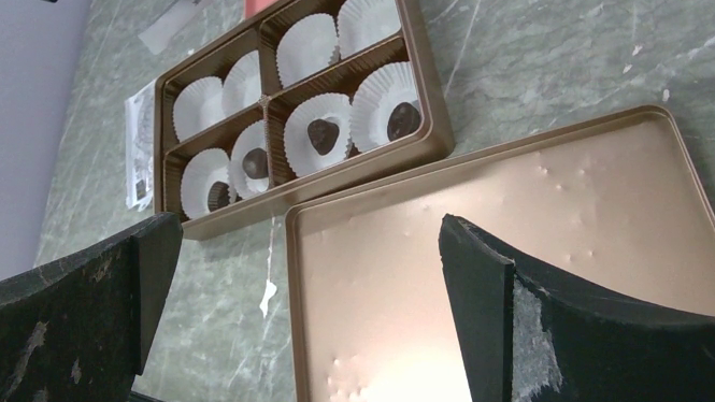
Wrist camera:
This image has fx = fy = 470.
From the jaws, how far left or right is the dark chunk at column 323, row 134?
0.1 cm to the right, roughly.
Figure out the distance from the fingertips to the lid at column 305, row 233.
I estimate 30.9 cm.
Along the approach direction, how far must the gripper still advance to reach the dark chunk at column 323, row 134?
Approximately 23.9 cm.
